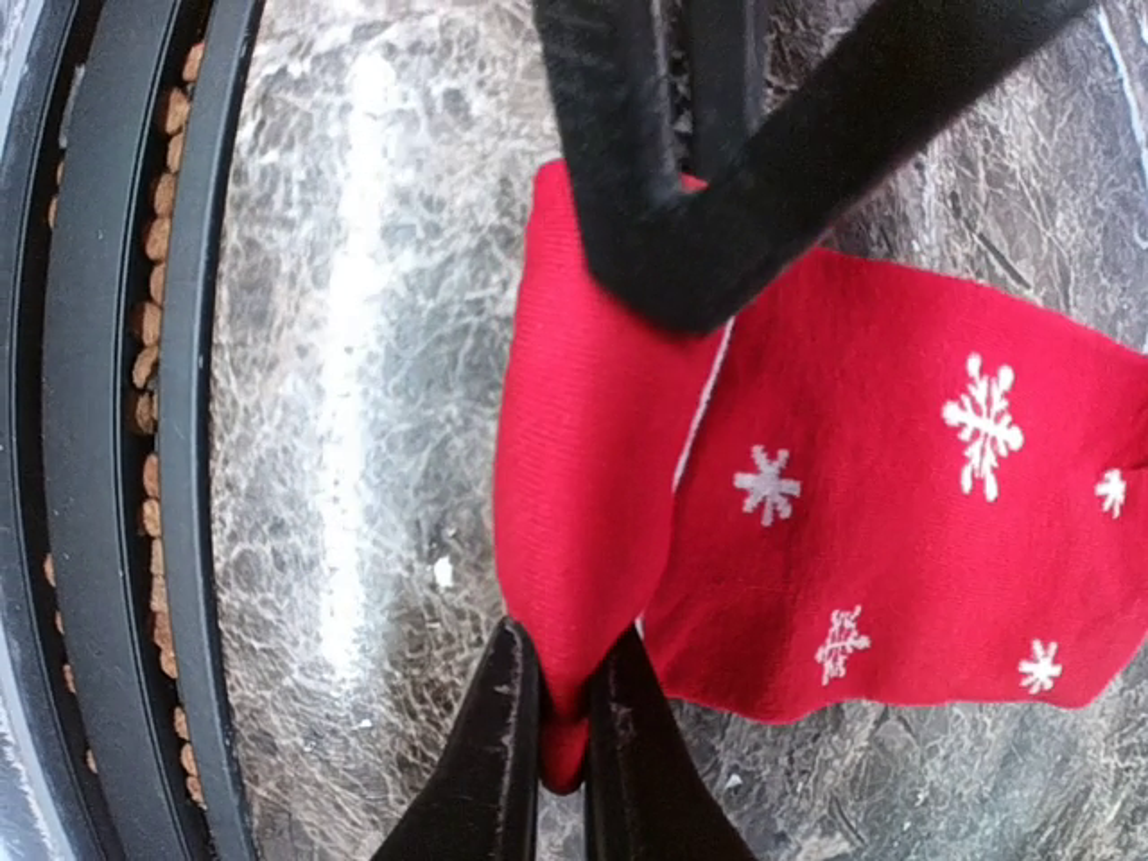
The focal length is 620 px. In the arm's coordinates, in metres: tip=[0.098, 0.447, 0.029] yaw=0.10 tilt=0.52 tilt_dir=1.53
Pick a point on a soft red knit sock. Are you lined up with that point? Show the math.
Soft red knit sock: at (906, 519)
Going straight down, the gripper lands at: (564, 651)
Gap right in the image ~ 0.061 m
Gap up in the image ~ 0.014 m
Image right, in the arm's axes = (cos(yaw), sin(yaw)) = (cos(0.10), sin(0.10)) = (0.995, 0.100)
Image up, in the arm's axes = (-sin(yaw), cos(yaw)) = (-0.100, 0.995)
Move = gap right * image right + gap up * image up = 0.061 * (0.995, 0.100) + 0.014 * (-0.100, 0.995) = (0.059, 0.020) m
Target = tip + move = (0.098, 0.447) + (0.059, 0.020) = (0.157, 0.467) m
Distance to move = sqrt(0.059**2 + 0.020**2) = 0.062 m
Lined up (within 0.02 m)? 0.062 >= 0.02, so no
